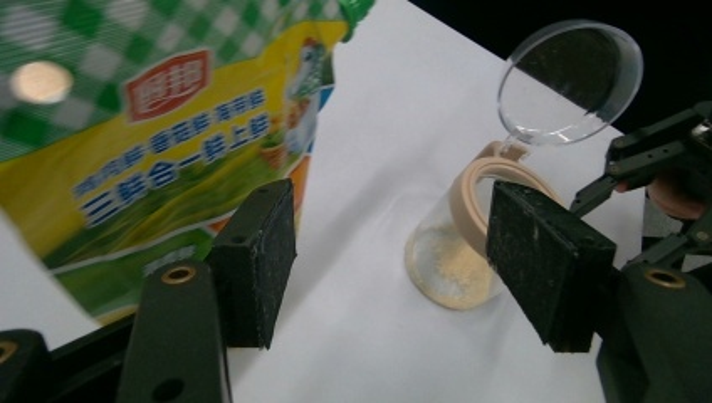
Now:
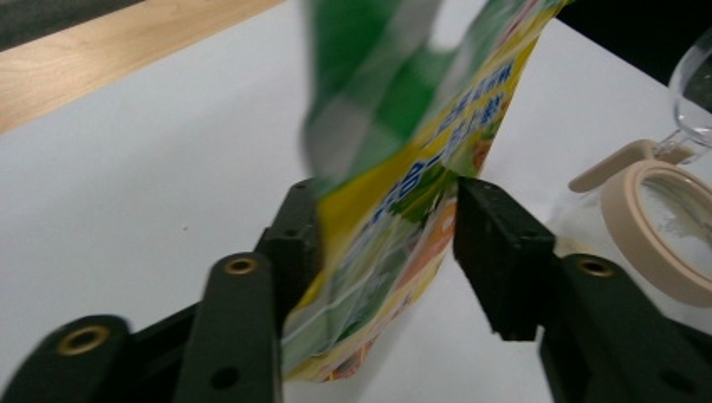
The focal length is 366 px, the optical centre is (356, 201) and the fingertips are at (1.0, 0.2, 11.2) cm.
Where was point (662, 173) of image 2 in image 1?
[500, 168]
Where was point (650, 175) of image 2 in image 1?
[488, 169]
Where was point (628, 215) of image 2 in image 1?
[461, 203]
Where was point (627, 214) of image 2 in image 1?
[460, 202]
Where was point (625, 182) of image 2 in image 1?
[463, 177]
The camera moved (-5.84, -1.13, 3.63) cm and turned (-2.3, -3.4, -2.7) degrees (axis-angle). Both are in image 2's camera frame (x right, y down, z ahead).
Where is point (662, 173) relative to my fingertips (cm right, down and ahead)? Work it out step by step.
Same point in image 1: (500, 168)
Lens distortion: small
Corrected for the turn = (500, 168) rotated by (2.3, 3.4, 2.7) degrees = (528, 160)
Parallax in x = 528 - 662 = -134 px
Pixels from centre = 528 - 356 = 172 px
Depth = (focal length * move right - pixels from centre * move ahead) / parallax = (366 * (-5.84) - 172 * 3.63) / (-134) = (-2137.44 - 624.36) / (-134) = -2761.8 / (-134) = 20.6 cm
Right of the camera ~ 17.5 cm
Down from the camera ~ -1.6 cm
Offset = (right, down, depth) - fingertips = (17.5, -1.6, 20.6) - (1.0, 0.2, 11.2) = (16.5, -1.8, 9.4) cm
Would the fingertips close on that exact spot? no
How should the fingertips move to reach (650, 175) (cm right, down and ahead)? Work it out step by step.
Same point in image 1: (488, 169)
Lens distortion: small
Corrected for the turn = (488, 169) rotated by (2.3, 3.4, 2.7) degrees = (515, 160)
Parallax in x = 515 - 650 = -135 px
Pixels from centre = 515 - 356 = 159 px
Depth = (focal length * move right - pixels from centre * move ahead) / parallax = (366 * (-5.84) - 159 * 3.63) / (-135) = (-2137.44 - 577.17) / (-135) = -2714.61 / (-135) = 20.1 cm
Right of the camera ~ 16.4 cm
Down from the camera ~ -1.5 cm
Offset = (right, down, depth) - fingertips = (16.4, -1.5, 20.1) - (1.0, 0.2, 11.2) = (15.4, -1.7, 8.9) cm
Would the fingertips close on that exact spot? no
